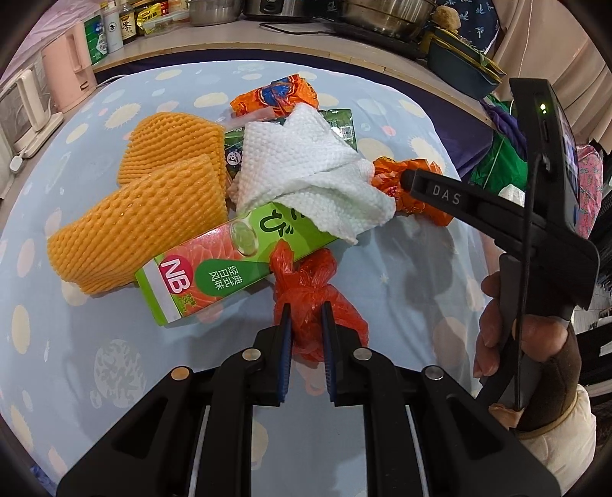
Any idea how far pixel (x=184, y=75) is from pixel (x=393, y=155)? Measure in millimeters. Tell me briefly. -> Straight line: 370 millimeters.
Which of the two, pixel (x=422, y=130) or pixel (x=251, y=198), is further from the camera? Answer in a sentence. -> Pixel (x=422, y=130) is farther.
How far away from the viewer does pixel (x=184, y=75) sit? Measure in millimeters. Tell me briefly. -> About 284 millimeters from the camera.
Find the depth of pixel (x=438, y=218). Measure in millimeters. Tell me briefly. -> Looks like 208 millimeters.
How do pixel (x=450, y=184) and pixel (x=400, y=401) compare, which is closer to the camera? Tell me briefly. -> Pixel (x=400, y=401), I think.
